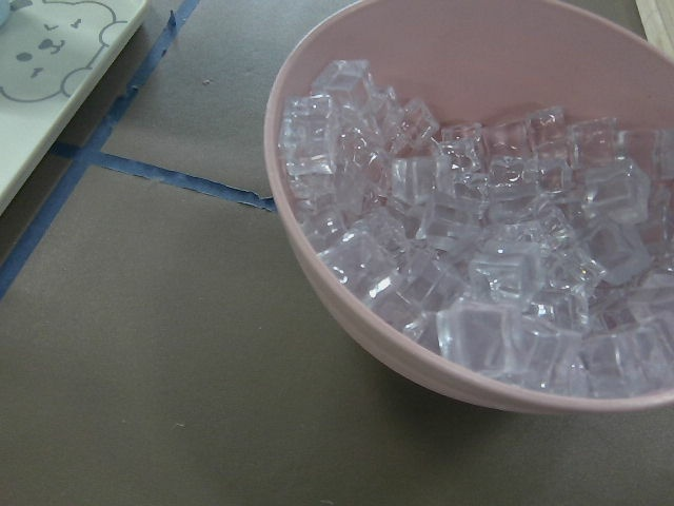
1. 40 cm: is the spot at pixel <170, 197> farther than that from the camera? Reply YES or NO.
NO
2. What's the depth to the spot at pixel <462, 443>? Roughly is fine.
22 cm
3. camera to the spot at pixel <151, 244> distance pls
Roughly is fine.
26 cm
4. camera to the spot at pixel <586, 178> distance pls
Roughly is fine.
23 cm
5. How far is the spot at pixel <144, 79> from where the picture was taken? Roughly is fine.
32 cm
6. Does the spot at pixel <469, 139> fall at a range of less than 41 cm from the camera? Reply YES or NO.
YES
